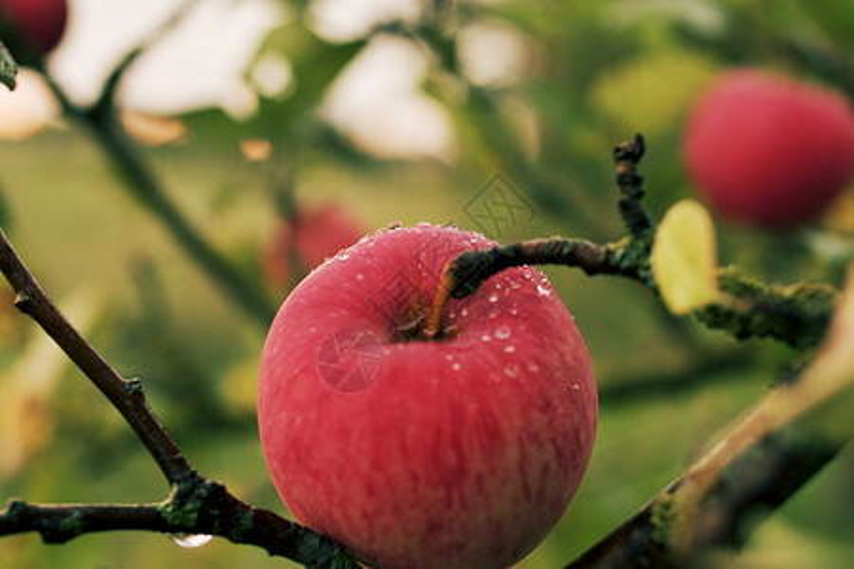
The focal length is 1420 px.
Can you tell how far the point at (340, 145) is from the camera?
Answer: 816 millimetres.
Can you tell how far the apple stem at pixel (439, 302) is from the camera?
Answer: 306 millimetres.
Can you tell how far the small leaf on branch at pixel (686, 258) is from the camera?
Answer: 272 millimetres.
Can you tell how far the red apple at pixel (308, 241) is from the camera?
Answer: 783 millimetres.
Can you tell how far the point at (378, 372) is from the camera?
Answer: 295 millimetres.
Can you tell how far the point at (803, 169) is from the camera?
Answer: 648 millimetres.
